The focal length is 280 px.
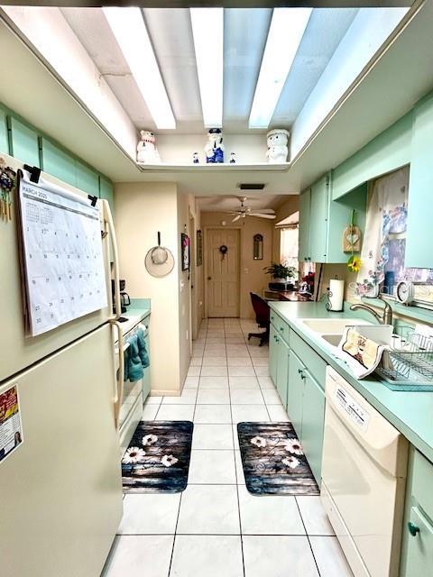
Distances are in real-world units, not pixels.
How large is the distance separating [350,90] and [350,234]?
127 cm

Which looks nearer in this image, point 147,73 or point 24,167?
point 24,167

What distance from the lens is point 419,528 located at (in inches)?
31.4

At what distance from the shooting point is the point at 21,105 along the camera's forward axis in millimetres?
1291

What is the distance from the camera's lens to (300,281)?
4.77m

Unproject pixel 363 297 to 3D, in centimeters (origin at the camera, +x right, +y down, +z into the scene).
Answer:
(113, 7, 211)

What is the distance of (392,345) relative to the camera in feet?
5.05

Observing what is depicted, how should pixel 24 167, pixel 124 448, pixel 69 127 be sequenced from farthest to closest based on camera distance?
pixel 124 448, pixel 69 127, pixel 24 167

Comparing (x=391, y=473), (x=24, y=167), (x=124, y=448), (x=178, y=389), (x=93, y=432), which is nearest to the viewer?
(x=24, y=167)

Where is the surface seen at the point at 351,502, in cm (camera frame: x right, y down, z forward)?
(57, 91, 117)

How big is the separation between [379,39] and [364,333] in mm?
1298

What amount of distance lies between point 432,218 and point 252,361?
2.96m

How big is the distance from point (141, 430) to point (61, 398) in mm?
1610

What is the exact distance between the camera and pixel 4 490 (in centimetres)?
66

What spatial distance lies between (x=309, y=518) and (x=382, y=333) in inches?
43.0

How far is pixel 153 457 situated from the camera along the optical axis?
1963 millimetres

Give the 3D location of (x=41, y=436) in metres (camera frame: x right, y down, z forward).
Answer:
(-0.50, 0.43, 0.79)

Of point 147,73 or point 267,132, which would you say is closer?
point 147,73

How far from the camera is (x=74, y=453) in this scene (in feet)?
3.18

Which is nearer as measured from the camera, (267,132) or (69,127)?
(69,127)

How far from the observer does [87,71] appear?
1442 millimetres

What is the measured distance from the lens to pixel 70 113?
138 cm

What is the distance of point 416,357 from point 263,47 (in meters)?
1.73
